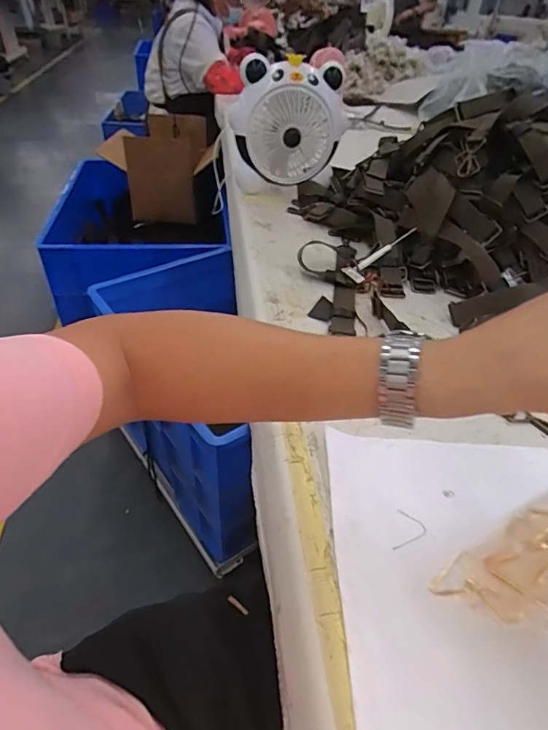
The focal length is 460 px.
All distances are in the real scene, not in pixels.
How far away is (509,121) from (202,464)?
2.714 ft

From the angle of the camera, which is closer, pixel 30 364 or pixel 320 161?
pixel 30 364

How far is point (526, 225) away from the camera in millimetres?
801

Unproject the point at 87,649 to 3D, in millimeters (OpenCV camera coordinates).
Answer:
(-184, 280, 457)

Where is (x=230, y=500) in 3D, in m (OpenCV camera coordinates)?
(-0.090, 0.281, 0.960)

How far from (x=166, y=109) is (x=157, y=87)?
94mm

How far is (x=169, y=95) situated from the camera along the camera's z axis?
207.4 centimetres

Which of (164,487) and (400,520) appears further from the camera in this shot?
(164,487)

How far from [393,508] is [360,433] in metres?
0.103

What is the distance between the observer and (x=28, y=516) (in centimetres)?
124.9

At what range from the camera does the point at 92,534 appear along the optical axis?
4.076 ft

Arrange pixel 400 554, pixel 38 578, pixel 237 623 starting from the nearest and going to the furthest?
pixel 400 554 < pixel 237 623 < pixel 38 578

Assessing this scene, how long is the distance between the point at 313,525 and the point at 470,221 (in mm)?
630

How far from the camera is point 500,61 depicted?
1.580m

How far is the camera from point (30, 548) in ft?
3.943

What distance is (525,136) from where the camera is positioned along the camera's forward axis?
77.2 centimetres

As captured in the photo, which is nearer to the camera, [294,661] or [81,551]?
[294,661]

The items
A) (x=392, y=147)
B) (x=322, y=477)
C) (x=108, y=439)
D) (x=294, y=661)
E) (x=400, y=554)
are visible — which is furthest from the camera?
(x=108, y=439)

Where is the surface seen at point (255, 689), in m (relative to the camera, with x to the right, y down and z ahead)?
(-0.022, 0.383, 0.547)

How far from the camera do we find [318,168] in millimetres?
1097

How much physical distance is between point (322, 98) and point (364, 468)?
0.862 metres

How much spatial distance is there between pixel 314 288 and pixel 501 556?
0.540 m

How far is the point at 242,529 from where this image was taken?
1.056m
